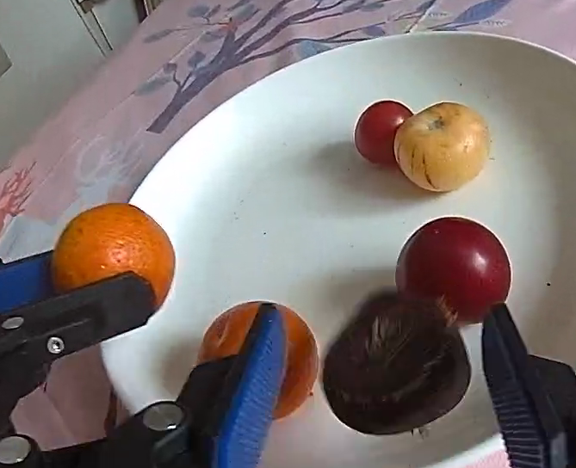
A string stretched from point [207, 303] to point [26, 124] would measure 130 centimetres.
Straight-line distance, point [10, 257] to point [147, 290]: 27 centimetres.
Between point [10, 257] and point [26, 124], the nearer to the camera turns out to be point [10, 257].
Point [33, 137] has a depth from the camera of 52 centimetres.
